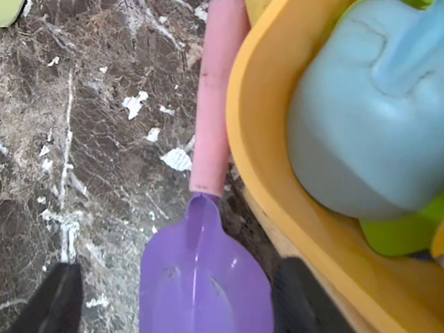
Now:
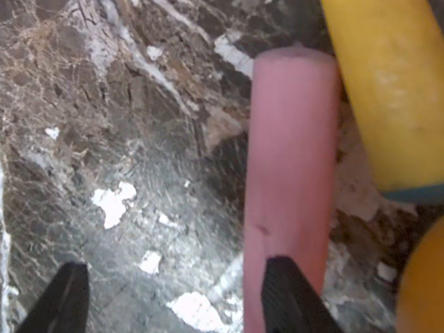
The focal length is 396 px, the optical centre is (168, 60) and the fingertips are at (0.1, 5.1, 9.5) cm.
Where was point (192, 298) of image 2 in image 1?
[176, 151]
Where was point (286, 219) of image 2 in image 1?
[215, 65]
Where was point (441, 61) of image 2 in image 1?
out of view
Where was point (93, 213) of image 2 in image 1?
[122, 112]
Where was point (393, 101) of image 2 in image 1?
out of view
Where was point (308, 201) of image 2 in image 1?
[226, 56]
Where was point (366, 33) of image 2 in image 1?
out of view
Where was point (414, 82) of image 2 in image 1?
out of view
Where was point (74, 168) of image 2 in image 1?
[114, 87]
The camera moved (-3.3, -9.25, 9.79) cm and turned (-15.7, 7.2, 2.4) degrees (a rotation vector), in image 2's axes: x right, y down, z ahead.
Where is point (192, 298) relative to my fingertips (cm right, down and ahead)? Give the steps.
Match in image 1: (176, 151)
Lens distortion: small
Corrected for the turn = (176, 151) rotated by (15.7, -7.2, -2.4) degrees = (128, 42)
Parallax in y = 42 − 298 = -256 px
Pixels from centre = 42 − 60 = -18 px
Depth = (focal length × move down − pixels from centre × move ahead) / parallax = (396 × (-9.25) − (-18) × 9.79) / (-256) = (-3663 − (-176.22)) / (-256) = -3486.78 / (-256) = 13.6 cm
Right of the camera ≈ 0.8 cm
Down from the camera ≈ 7.6 cm
Offset = (right, down, depth) − fingertips = (0.8, 7.6, 13.6) − (0.1, 5.1, 9.5) = (0.7, 2.5, 4.1) cm
Between the fingers? no
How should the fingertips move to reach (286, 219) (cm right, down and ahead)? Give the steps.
Match in image 1: (215, 65)
Lens distortion: small
Corrected for the turn = (215, 65) rotated by (15.7, -7.2, -2.4) degrees = (163, -47)
Parallax in y = -47 − 219 = -266 px
Pixels from centre = -47 − 60 = -107 px
Depth = (focal length × move down − pixels from centre × move ahead) / parallax = (396 × (-9.25) − (-107) × 9.79) / (-266) = (-3663 − (-1047.53)) / (-266) = -2615.47 / (-266) = 9.8 cm
Right of the camera ≈ 2.9 cm
Down from the camera ≈ 3.7 cm
Offset = (right, down, depth) − fingertips = (2.9, 3.7, 9.8) − (0.1, 5.1, 9.5) = (2.8, -1.4, 0.3) cm
Between the fingers? maybe
